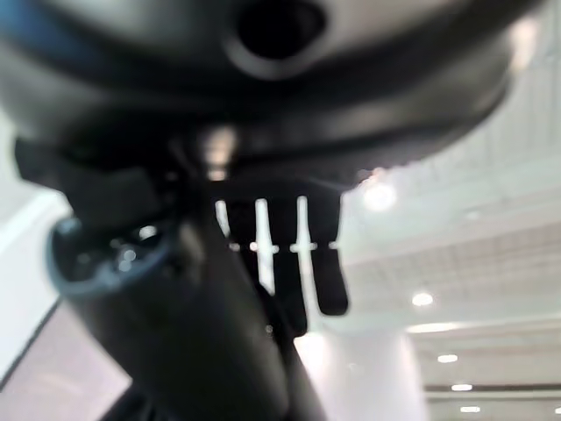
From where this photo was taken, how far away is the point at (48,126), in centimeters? Close to 5 cm.
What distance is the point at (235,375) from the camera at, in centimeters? I'd estimate 7 cm.
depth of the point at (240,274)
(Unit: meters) It's roughly 0.07 m from the lens.
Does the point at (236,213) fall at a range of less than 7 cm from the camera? Nope.
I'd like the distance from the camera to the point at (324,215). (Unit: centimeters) The depth is 13 cm.
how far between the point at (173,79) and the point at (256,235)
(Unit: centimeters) approx 9 cm
